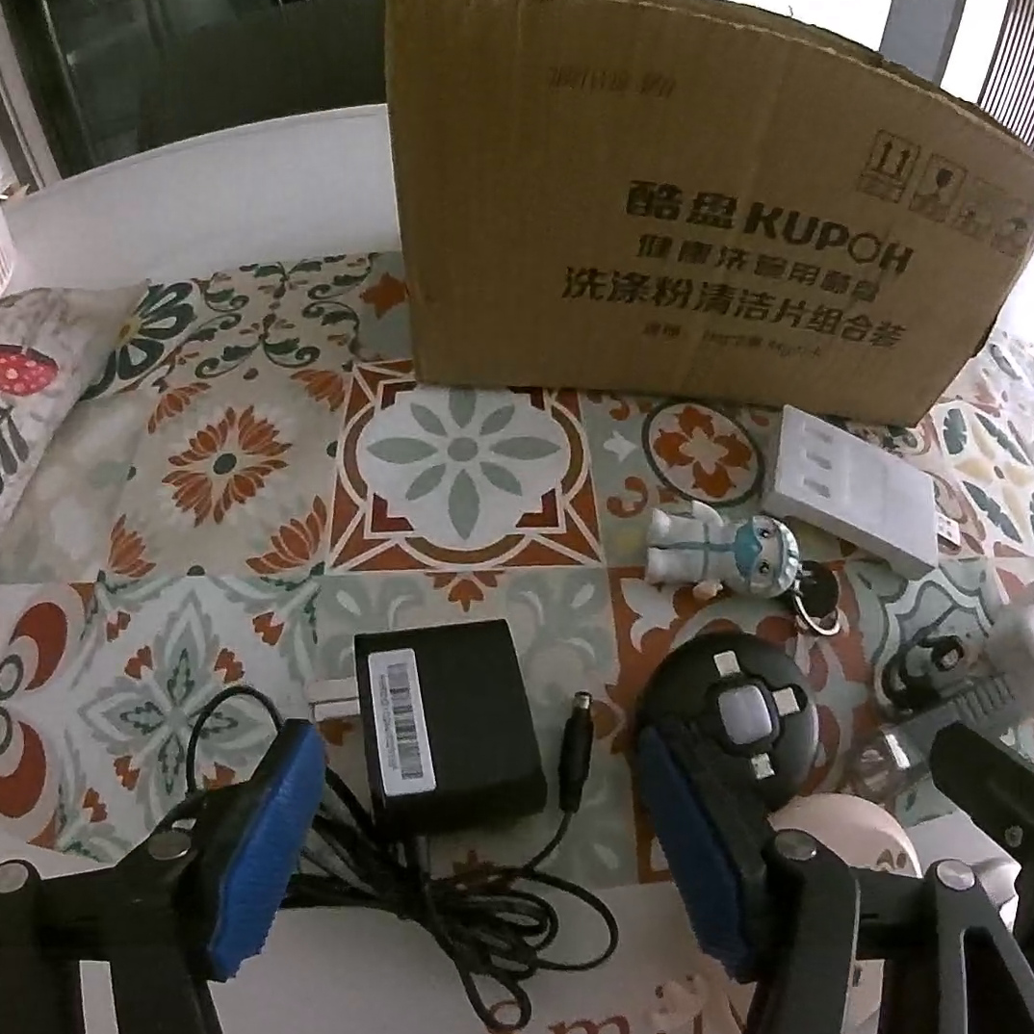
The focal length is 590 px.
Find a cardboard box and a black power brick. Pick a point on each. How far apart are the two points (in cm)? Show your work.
Cardboard box: at (679, 212), depth ≈ 14.4 cm
Black power brick: at (447, 714), depth ≈ 14.0 cm
Offset across the image ≈ 15.7 cm
Depth offset = 14.4 - 14.0 = 0.4 cm
Straight-line distance = √(offset across the image² + depth offset²) = √(15.7² + 0.4²) = 15.7 cm
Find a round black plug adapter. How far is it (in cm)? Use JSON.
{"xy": [736, 723], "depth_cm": 14.0}
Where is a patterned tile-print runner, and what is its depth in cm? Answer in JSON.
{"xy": [467, 463], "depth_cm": 21.0}
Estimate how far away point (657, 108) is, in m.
0.114
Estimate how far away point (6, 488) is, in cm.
18.2
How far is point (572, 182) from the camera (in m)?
0.140
